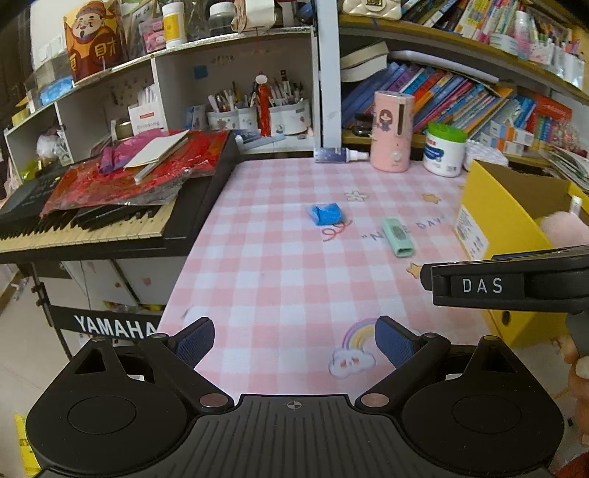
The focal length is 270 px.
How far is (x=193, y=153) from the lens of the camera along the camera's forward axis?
1.599 ft

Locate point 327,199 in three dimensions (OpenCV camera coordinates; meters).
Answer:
(0.052, -0.091, 0.448)

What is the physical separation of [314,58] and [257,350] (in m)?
0.571

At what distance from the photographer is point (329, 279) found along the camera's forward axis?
0.311m

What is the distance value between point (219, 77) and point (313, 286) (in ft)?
2.499

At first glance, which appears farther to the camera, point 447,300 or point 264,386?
point 264,386

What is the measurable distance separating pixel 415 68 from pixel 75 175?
883 millimetres

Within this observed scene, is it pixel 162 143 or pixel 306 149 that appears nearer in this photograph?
pixel 162 143

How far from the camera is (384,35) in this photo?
0.475 meters

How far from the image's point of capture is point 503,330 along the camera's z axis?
0.226 metres

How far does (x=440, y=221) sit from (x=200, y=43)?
0.635 m

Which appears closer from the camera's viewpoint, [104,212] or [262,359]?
[262,359]

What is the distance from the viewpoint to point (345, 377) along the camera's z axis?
0.221 m

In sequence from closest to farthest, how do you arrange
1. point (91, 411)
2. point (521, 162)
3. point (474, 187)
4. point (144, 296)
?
point (91, 411) < point (474, 187) < point (521, 162) < point (144, 296)

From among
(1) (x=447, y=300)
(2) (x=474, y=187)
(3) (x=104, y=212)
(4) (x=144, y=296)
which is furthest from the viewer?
(4) (x=144, y=296)

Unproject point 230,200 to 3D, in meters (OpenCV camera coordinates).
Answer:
(-0.113, -0.092, 0.462)

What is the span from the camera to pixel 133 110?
1.962 ft

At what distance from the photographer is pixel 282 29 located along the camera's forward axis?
17.99 inches

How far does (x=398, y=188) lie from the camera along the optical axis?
0.474 meters

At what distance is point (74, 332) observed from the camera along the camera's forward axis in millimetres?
871

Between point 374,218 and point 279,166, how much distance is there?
26.1cm

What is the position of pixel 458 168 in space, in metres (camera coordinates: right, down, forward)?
(0.350, -0.185, 0.498)

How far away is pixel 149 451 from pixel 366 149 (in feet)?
2.120
